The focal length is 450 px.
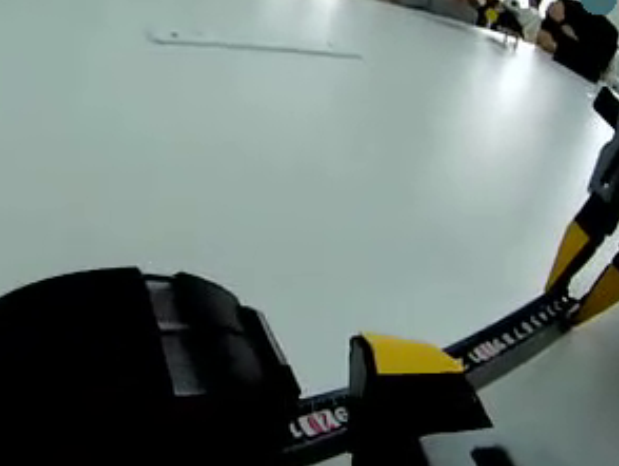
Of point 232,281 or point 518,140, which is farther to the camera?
point 518,140

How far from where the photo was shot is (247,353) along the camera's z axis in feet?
0.289

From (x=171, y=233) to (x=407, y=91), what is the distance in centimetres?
41.7

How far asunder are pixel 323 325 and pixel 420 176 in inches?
7.71

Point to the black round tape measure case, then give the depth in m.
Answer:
[106,386], 0.067 m

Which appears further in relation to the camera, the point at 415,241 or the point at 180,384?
the point at 415,241

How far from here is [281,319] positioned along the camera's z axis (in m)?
0.207

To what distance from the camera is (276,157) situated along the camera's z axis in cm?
32.2

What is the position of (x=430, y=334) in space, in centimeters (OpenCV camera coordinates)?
(6.6, 5.4, 22.7)

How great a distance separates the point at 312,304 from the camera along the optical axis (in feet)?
0.722

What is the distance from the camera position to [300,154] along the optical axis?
0.334 metres

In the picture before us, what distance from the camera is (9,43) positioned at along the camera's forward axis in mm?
357

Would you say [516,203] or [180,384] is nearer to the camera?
[180,384]

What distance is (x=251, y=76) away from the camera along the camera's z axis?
1.440 ft

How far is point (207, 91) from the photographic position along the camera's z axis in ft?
1.250

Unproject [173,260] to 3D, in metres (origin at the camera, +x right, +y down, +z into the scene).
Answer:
(-0.066, 0.014, 0.212)

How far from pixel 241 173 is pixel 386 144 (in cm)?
16.1

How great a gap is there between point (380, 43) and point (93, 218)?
66.9cm
